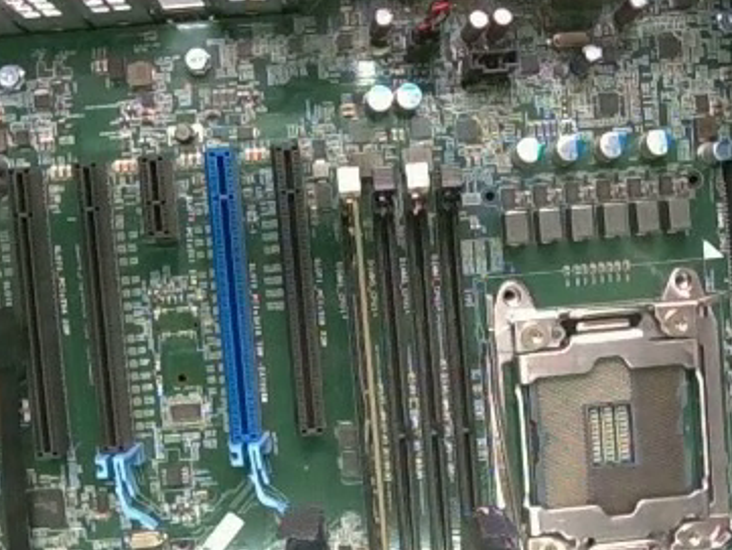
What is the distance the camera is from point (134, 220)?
0.825 ft

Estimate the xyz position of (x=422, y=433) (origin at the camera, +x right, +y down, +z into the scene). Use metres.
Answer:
(0.018, 0.050, 0.254)

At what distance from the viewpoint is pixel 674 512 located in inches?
10.05

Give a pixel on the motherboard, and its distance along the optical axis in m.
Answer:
[177,378], 0.253 m

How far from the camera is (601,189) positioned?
0.256 metres

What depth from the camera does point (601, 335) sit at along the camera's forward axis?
0.254 metres

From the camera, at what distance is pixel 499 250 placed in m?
0.256

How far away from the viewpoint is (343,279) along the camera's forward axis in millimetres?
254

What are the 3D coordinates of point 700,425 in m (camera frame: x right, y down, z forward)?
(0.107, 0.048, 0.256)

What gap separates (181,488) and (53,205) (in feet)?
0.322

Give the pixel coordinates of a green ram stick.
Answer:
[370, 396]

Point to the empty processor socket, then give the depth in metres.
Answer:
[613, 433], 0.256 metres

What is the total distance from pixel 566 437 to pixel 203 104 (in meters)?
0.157

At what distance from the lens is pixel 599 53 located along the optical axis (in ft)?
0.804

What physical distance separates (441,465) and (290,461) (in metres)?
0.048

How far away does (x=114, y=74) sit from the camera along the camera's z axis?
24.8 centimetres

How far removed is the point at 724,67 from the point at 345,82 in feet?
0.402
